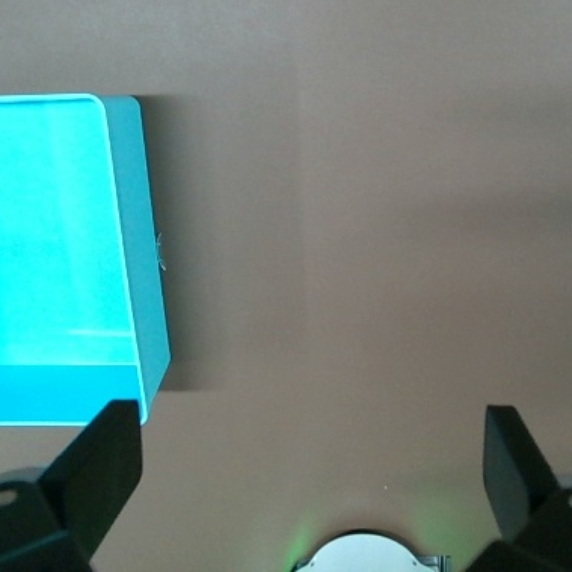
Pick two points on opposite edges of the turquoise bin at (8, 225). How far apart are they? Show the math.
Actual size ~ 33.1 cm
Edge pixels: (10, 97), (19, 424)
Apparent size = sqrt((19 - 10)**2 + (424 - 97)**2) = 327 px
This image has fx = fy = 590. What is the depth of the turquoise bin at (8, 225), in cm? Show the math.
Distance = focal length * actual size / apparent size = 590 * 33.1 / 327 = 59.7 cm
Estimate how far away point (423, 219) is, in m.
0.608
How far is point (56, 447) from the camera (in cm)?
70.1
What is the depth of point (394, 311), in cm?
63.7
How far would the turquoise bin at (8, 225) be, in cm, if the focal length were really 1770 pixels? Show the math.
Distance = focal length * actual size / apparent size = 1770 * 33.1 / 327 = 179.2 cm
